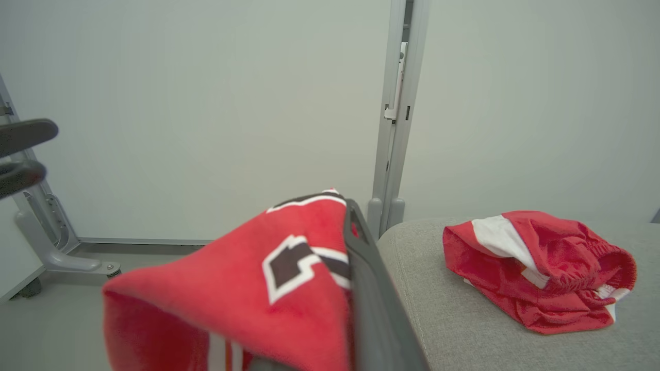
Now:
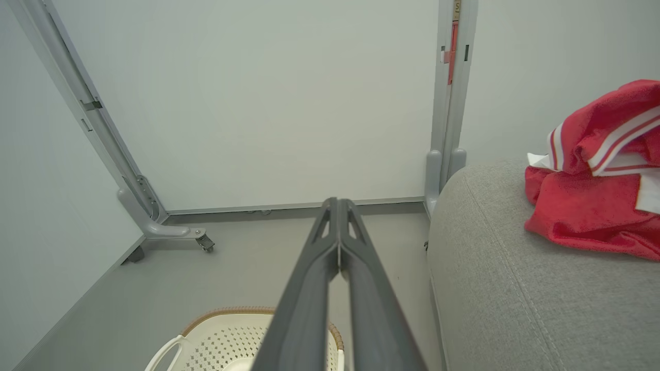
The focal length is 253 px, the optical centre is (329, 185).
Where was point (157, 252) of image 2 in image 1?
[57, 286]
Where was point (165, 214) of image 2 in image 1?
[76, 240]
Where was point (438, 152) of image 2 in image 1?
[379, 200]
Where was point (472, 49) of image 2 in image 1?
[413, 110]
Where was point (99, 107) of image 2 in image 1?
[10, 114]
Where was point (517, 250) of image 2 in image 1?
[431, 332]
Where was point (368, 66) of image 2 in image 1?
[316, 111]
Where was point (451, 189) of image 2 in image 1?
[381, 248]
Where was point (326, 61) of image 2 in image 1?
[275, 101]
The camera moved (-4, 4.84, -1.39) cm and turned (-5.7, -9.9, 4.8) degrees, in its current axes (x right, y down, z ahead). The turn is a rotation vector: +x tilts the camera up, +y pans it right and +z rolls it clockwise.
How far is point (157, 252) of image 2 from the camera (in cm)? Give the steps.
In image 1: (57, 286)
Lens distortion: too large to triangulate
Estimated depth ≈ 87.0 cm
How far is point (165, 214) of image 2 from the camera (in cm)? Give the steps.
In image 1: (76, 240)
Lens distortion: too large to triangulate
Estimated depth ≈ 93.6 cm
